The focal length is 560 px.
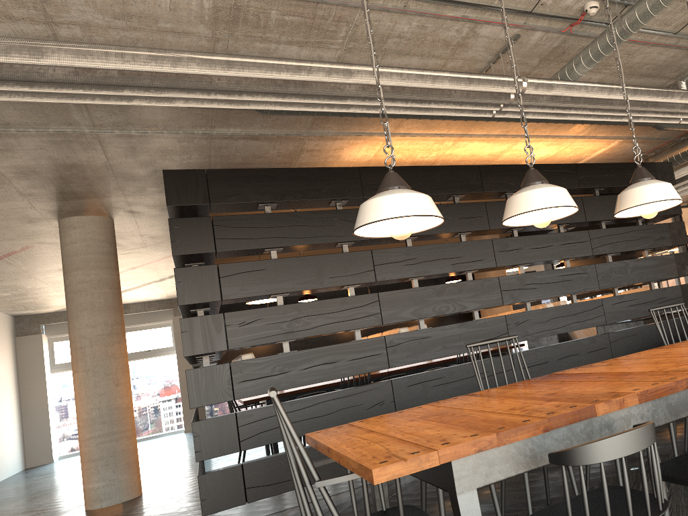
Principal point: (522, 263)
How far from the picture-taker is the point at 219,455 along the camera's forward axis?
4.15 meters

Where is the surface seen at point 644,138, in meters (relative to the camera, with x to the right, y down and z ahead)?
(1.55, -1.58, 7.03)

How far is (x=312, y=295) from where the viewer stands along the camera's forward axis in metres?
5.70

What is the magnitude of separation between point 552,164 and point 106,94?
159 inches

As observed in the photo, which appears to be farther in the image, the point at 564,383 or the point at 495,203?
the point at 495,203

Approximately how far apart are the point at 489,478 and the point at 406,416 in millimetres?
835

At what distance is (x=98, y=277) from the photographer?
609 cm

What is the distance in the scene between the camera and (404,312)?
5.03 m

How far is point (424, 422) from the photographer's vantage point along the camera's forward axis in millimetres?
2129

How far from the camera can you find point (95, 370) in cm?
593

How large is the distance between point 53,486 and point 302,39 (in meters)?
8.35

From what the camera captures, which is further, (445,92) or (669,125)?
(669,125)

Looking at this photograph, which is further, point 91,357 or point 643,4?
point 91,357

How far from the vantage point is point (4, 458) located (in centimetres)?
1015

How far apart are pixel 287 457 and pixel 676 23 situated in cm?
392

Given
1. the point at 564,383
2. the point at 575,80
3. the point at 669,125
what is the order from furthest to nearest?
the point at 669,125
the point at 575,80
the point at 564,383

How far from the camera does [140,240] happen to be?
7515 mm

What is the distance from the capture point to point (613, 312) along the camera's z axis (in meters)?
6.19

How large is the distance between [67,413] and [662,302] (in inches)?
516

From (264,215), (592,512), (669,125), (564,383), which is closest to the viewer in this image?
(592,512)

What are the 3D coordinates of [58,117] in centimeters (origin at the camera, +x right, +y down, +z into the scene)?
(-327, -103, 395)

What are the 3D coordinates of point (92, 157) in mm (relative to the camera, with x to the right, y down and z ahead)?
(-3604, -891, 4693)

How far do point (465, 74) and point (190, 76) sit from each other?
1.60 m
